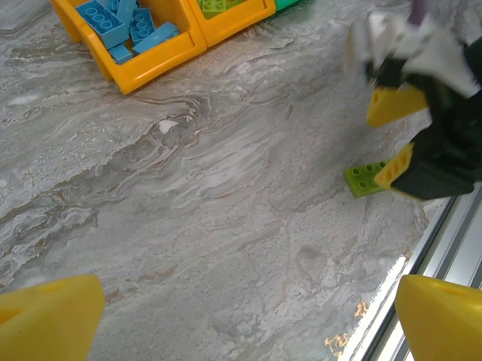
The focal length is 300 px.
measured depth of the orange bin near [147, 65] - 33.7cm
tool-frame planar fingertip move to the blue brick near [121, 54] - 15.0cm left; 5.7cm up
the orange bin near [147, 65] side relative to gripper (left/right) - left
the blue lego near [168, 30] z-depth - 36.7cm
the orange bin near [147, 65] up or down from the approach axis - up
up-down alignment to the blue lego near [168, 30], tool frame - 8.4cm up
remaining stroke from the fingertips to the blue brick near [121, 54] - 30.7cm
